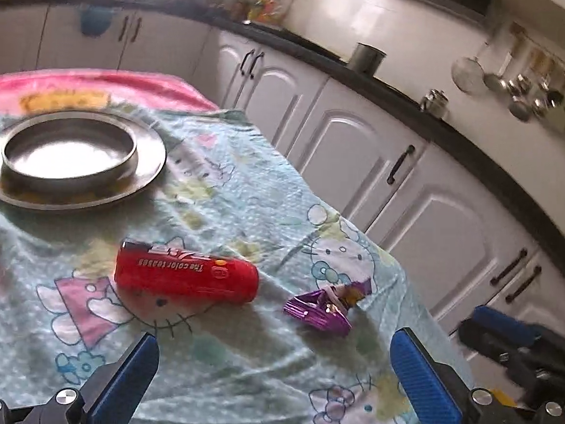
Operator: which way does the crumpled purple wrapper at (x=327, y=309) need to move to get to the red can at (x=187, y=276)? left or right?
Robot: left
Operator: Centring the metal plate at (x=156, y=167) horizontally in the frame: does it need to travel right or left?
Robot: right
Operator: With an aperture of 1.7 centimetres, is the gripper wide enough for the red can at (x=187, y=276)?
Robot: No
